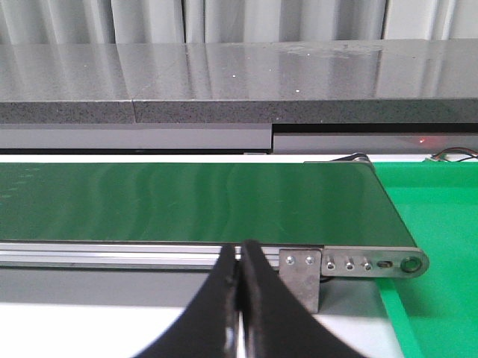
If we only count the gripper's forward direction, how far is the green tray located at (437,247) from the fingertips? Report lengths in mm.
Counting only the direction the gripper points, the green tray located at (437,247) is ahead of the jaw tips by 239 millimeters.
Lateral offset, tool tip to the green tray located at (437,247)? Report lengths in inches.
Lining my fingers up with the green tray located at (437,247) takes a sideways move of 8.1 inches to the right.
